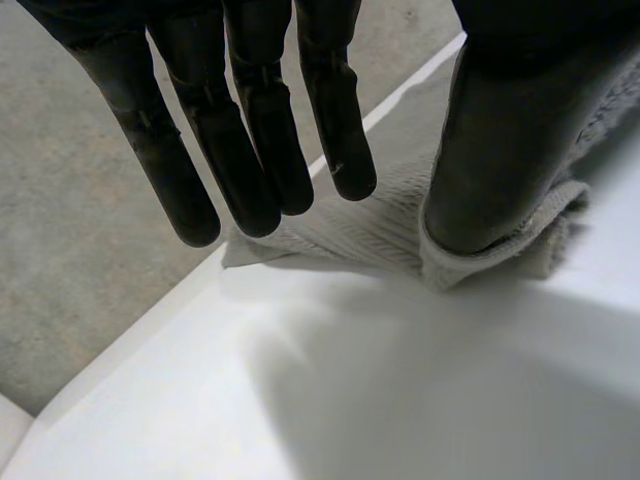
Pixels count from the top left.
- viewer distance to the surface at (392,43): 64.2 centimetres.
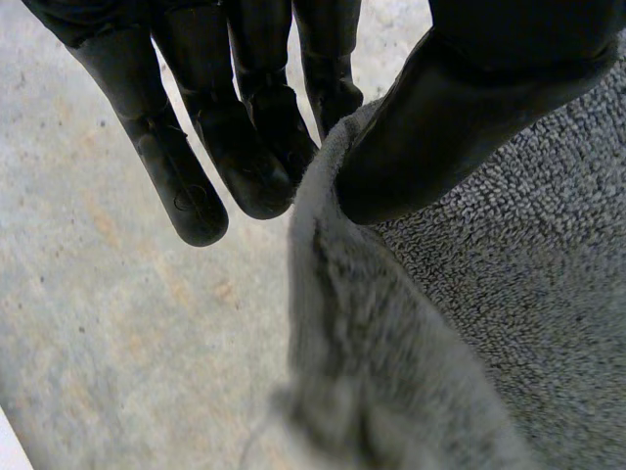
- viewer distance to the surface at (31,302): 53.8 centimetres.
